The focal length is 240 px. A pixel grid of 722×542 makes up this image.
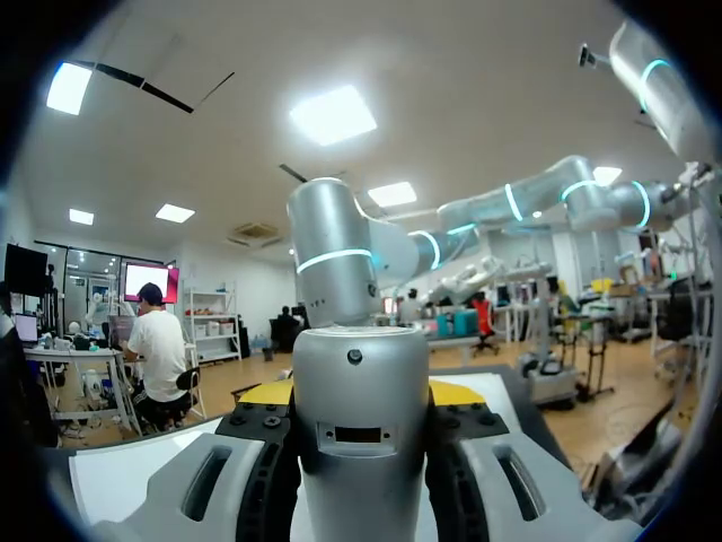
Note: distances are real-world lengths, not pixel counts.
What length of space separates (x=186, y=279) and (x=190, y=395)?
374.9 centimetres

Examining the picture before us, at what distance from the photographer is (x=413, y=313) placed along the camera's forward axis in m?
4.153

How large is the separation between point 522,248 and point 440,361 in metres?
2.966

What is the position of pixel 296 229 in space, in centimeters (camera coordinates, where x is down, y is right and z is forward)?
(-6.3, -9.0, 29.0)

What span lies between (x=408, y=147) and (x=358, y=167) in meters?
0.675

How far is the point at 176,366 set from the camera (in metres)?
1.137

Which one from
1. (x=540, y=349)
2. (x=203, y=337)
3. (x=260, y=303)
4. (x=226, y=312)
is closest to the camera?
(x=540, y=349)

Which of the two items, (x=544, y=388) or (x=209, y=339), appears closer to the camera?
(x=544, y=388)

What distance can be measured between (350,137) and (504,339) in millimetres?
4498

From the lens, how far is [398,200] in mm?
3596

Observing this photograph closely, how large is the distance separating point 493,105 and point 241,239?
490.2 cm

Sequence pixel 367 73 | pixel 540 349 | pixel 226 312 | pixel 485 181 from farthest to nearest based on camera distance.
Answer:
pixel 226 312
pixel 485 181
pixel 540 349
pixel 367 73

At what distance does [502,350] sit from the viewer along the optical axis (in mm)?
3441

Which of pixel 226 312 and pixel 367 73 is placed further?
pixel 226 312

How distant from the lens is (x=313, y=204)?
283 mm

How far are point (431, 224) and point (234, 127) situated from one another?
3.809 meters

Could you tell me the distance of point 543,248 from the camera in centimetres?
396.6

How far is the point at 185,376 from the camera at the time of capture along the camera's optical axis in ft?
3.615

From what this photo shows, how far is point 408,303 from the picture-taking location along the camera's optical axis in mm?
4249

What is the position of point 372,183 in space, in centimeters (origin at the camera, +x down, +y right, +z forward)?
(-130.2, 8.1, 306.7)

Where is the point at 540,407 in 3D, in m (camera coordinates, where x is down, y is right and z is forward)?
(1.102, 1.503, 1.435)

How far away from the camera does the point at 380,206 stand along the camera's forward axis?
12.374 feet

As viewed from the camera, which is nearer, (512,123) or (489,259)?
(489,259)
